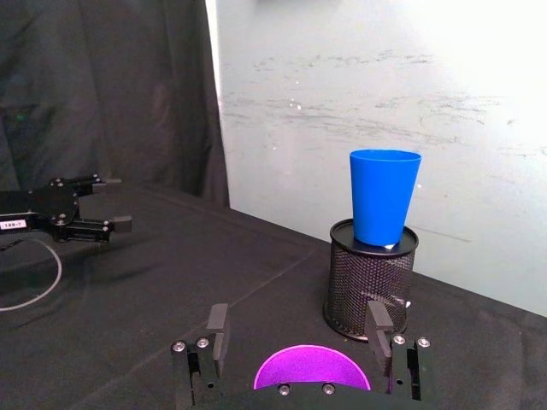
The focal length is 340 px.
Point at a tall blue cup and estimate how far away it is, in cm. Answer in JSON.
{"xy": [385, 174], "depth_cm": 28.5}
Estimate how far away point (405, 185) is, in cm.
29.0
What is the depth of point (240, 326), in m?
0.349
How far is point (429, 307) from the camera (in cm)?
38.0
